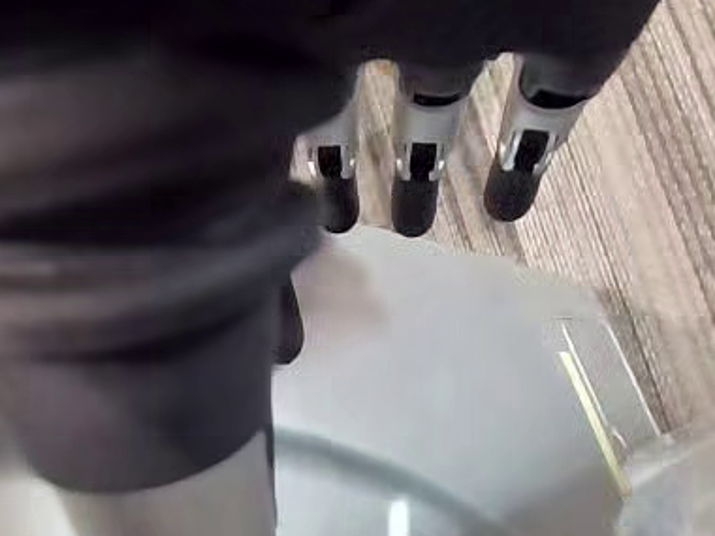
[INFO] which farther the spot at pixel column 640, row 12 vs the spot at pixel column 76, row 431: spot at pixel column 640, row 12
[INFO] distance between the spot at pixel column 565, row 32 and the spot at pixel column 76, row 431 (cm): 8.1
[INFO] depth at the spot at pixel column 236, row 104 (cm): 5.3
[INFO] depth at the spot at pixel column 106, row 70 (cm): 4.6
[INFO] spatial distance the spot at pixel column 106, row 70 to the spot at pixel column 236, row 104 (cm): 1.1
